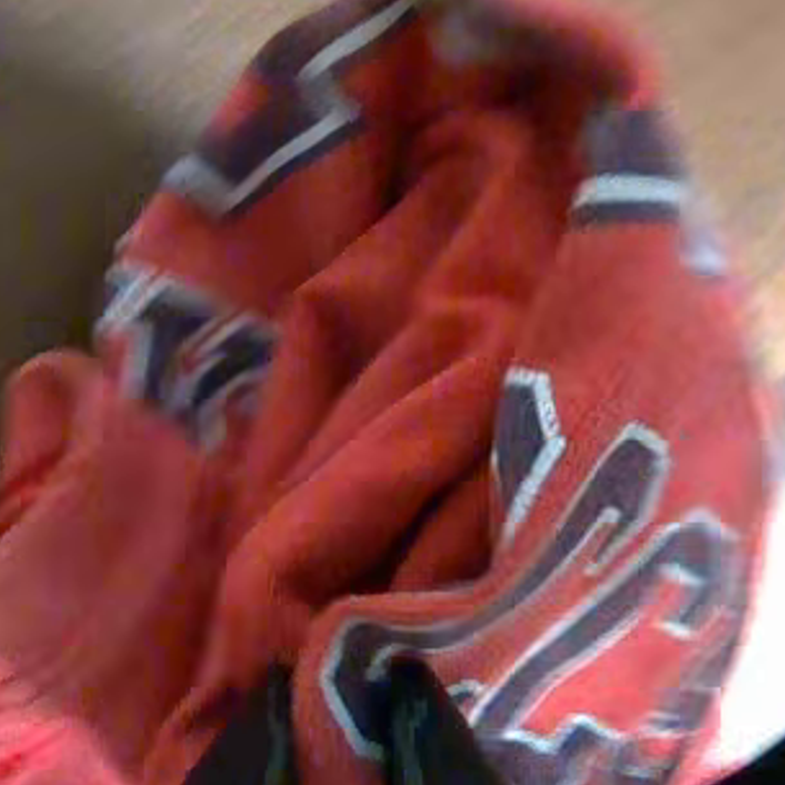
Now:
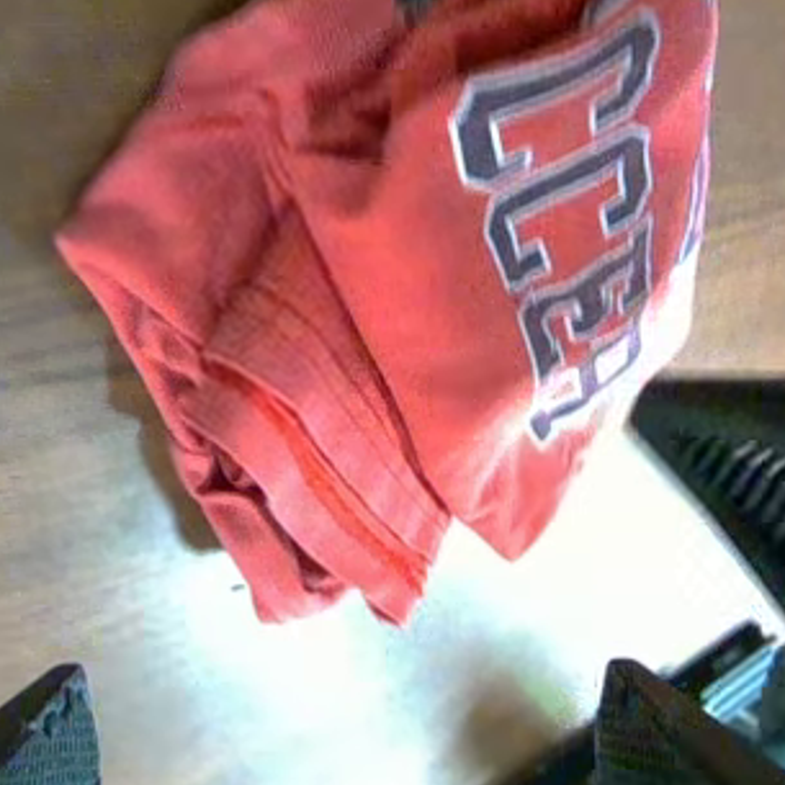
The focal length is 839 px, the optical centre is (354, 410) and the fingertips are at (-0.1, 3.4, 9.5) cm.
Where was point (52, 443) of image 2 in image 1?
out of view
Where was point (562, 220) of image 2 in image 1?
[604, 674]
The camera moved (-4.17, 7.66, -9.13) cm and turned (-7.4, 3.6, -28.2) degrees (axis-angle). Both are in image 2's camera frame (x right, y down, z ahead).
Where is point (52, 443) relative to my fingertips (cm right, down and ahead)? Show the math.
In image 1: out of view, so can't triangulate
Estimated depth: about 22.8 cm
Right of the camera = (x - centre x) * depth / focal length = (52 - 354) * 22.8 / 839 = -8.2 cm
Down from the camera = (y - centre y) * depth / focal length = (443 - 410) * 22.8 / 839 = 0.9 cm
From the fingertips = (right, down, depth) - fingertips = (-8.2, 0.9, 22.8) - (-0.1, 3.4, 9.5) = (-8.1, -2.5, 13.3) cm
Between the fingers? no
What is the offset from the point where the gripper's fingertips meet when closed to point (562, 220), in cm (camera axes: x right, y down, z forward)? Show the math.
In image 1: (604, 674)
Lens distortion: small
Without the rotation = (604, 674) rotated by (7.4, -3.6, 28.2) degrees = (421, 630)
Shift in y = 630 - 220 = 410 px
Pixels from centre = 630 - 410 = 220 px
Depth = (focal length * move down - pixels from centre * move ahead) / shift = (839 * 7.66 - 220 * (-9.13)) / 410 = (6426.74 - (-2008.6)) / 410 = 8435.34 / 410 = 20.6 cm
Right of the camera = (x - centre x) * depth / focal length = (562 - 354) * 20.6 / 839 = 5.1 cm
Down from the camera = (y - centre y) * depth / focal length = (220 - 410) * 20.6 / 839 = -4.7 cm
From the fingertips = (right, down, depth) - fingertips = (5.1, -4.7, 20.6) - (-0.1, 3.4, 9.5) = (5.2, -8.1, 11.1) cm
Between the fingers? no
